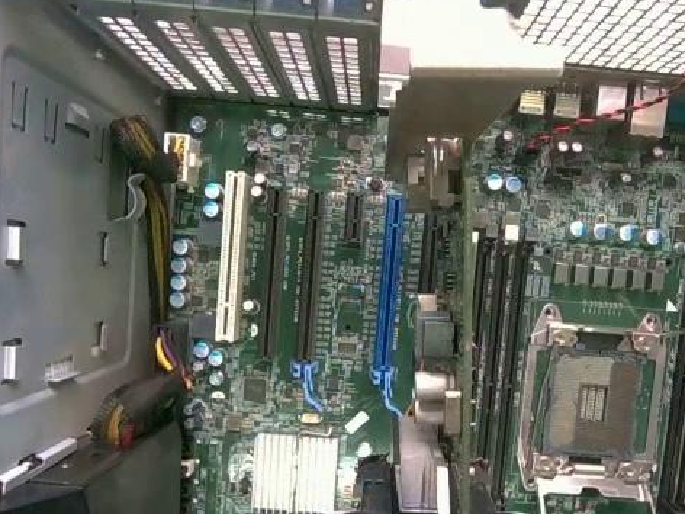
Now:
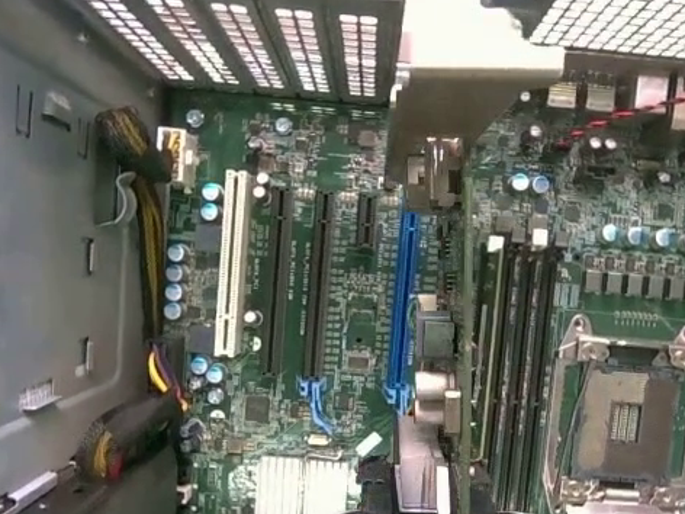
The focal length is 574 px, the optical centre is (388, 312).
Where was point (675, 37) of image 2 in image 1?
[628, 52]
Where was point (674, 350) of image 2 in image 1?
[637, 336]
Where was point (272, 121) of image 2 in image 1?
[268, 126]
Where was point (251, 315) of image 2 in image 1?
[249, 304]
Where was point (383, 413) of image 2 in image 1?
[370, 393]
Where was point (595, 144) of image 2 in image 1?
[563, 147]
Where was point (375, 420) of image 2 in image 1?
[362, 400]
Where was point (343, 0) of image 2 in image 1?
[327, 24]
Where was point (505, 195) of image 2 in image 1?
[481, 194]
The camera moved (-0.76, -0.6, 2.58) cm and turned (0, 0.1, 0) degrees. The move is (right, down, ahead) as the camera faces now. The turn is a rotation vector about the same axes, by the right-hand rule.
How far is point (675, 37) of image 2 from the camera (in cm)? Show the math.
Same point in image 1: (628, 52)
Lens distortion: small
Corrected for the turn = (628, 52) rotated by (0, -0.1, 0) degrees = (627, 52)
Parallax in x = 627 - 675 = -48 px
Pixels from centre = 627 - 388 = 239 px
Depth = (focal length * move right - pixels from centre * move ahead) / parallax = (574 * (-0.76) - 239 * 2.58) / (-48) = (-436.24 - 616.62) / (-48) = -1052.86 / (-48) = 21.9 cm
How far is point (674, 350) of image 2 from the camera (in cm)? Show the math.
Same point in image 1: (637, 336)
Lens distortion: small
Corrected for the turn = (637, 336) rotated by (0, -0.1, 0) degrees = (636, 336)
Parallax in x = 636 - 674 = -38 px
Pixels from centre = 636 - 388 = 248 px
Depth = (focal length * move right - pixels from centre * move ahead) / parallax = (574 * (-0.76) - 248 * 2.58) / (-38) = (-436.24 - 639.84) / (-38) = -1076.08 / (-38) = 28.3 cm
